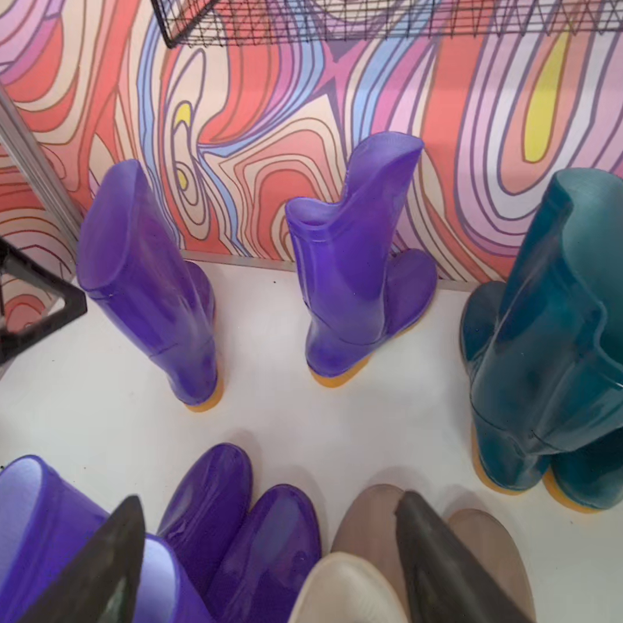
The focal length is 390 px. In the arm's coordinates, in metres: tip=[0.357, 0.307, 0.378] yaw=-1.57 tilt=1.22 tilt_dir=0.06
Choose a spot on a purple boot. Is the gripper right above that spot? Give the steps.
Purple boot: at (365, 288)
Where the gripper would land: (309, 588)
Gap right in the picture: about 0.059 m
Gap up in the picture: about 0.233 m
Picture right, in the arm's axes = (cos(yaw), sin(yaw)) = (cos(-1.57), sin(-1.57)) = (0.001, -1.000)
Picture up, in the arm's axes = (-sin(yaw), cos(yaw)) = (1.000, 0.001)
Move = gap right * picture right + gap up * picture up = 0.059 * (0.001, -1.000) + 0.233 * (1.000, 0.001) = (0.233, -0.059) m
New position = tip + move = (0.357, 0.307) + (0.233, -0.059) = (0.590, 0.248) m
Length of the move = sqrt(0.233^2 + (-0.059)^2) = 0.240 m
Lined up (within 0.02 m)? 0.240 >= 0.02, so no
